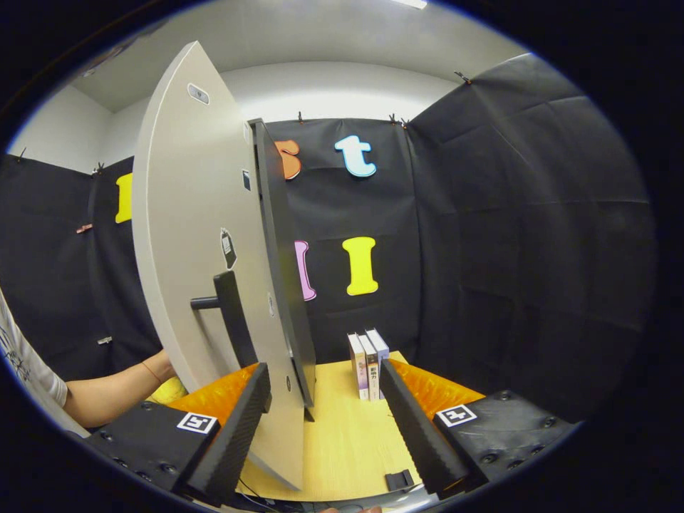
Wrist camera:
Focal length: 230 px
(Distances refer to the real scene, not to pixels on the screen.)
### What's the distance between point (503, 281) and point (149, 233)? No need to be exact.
The real-world distance between point (503, 281) and point (149, 233) is approximately 82 cm.

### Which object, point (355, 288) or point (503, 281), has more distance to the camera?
Between point (355, 288) and point (503, 281), the more distant from the lens is point (355, 288).

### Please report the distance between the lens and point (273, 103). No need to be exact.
The scene depth at point (273, 103) is 94 cm.

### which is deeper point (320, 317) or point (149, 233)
Looking at point (320, 317) and point (149, 233), the one further back is point (320, 317).

